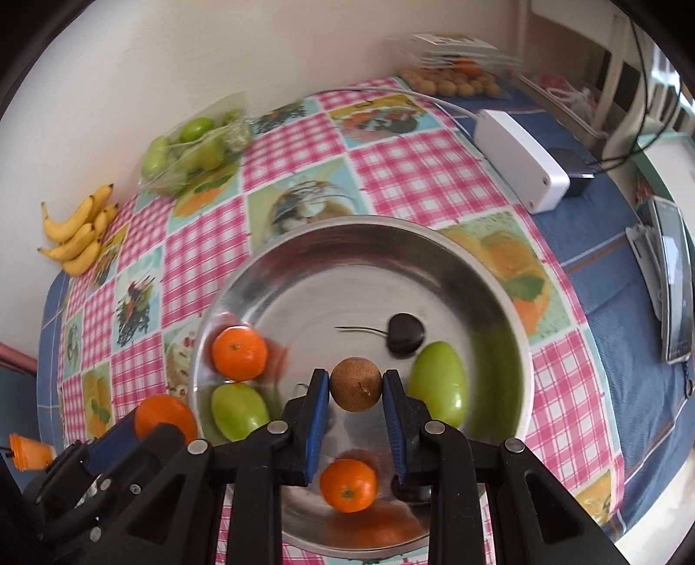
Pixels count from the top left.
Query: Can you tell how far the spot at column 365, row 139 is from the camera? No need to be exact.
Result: Maybe 0.26 meters.
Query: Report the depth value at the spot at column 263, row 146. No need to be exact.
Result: 0.30 meters, roughly.
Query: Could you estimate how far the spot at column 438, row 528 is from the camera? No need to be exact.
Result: 0.04 meters from the camera.
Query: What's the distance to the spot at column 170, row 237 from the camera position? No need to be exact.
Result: Roughly 0.28 meters from the viewpoint.
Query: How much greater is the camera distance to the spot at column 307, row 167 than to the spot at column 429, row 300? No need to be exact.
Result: It's 0.07 meters farther away.
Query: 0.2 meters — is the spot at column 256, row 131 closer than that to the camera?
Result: no
